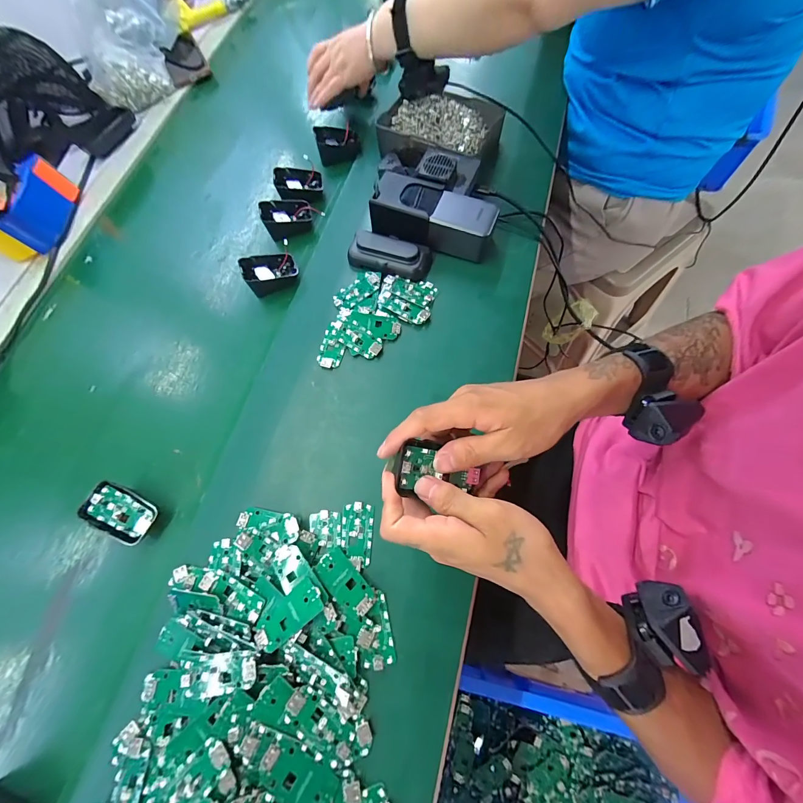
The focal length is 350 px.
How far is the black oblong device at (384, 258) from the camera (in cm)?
45.3
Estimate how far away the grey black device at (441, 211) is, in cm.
44.7
